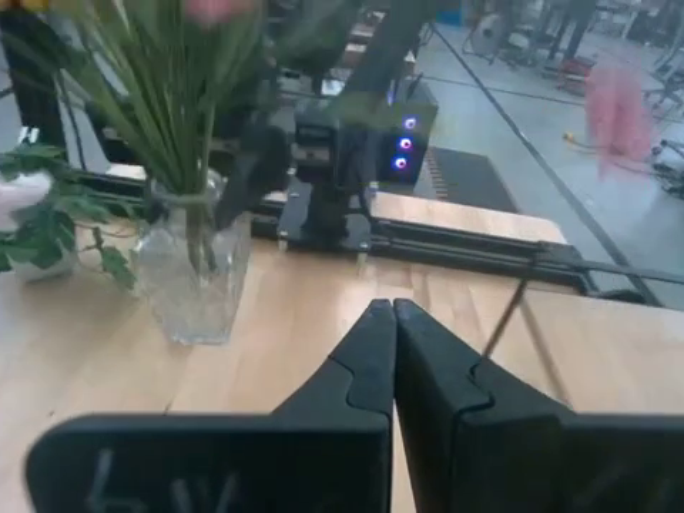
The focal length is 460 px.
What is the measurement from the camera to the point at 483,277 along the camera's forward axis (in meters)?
0.636

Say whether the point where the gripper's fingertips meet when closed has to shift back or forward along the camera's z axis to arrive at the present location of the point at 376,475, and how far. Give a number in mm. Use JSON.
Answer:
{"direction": "back", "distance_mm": 75}

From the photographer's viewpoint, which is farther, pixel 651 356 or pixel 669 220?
pixel 669 220

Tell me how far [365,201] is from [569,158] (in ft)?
10.655

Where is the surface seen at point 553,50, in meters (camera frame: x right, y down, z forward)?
(2.064, -2.008, 4.444)

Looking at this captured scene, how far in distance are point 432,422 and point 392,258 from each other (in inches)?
22.33

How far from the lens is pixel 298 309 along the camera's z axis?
1.732ft

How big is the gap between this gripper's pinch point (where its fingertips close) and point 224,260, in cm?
22.9

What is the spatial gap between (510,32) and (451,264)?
4751mm

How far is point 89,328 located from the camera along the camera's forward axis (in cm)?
45.9

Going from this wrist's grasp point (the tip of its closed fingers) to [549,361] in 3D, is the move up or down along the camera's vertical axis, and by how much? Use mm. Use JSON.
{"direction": "down", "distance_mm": 54}

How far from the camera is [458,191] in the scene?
2.681m

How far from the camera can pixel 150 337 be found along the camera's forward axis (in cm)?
46.3

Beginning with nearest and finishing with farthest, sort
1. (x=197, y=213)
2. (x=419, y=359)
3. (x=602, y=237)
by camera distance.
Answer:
1. (x=419, y=359)
2. (x=197, y=213)
3. (x=602, y=237)

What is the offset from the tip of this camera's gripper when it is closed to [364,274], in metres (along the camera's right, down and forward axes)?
(0.018, 0.005, 0.489)

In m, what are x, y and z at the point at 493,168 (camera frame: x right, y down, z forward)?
(1.003, -0.579, 3.036)

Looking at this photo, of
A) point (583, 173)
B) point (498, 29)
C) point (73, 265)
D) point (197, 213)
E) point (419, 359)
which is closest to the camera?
point (419, 359)

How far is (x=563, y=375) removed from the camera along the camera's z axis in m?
0.304

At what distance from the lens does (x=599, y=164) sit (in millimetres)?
3385

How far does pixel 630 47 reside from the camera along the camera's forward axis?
4111mm

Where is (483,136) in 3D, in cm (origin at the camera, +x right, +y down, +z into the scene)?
(108.3, -92.0, 350.7)

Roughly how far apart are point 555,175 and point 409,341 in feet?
11.050

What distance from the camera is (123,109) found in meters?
0.303

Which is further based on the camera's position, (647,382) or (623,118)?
(623,118)

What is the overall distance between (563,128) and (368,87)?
391.8cm

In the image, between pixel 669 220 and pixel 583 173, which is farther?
pixel 583 173

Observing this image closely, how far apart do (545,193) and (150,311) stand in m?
2.823
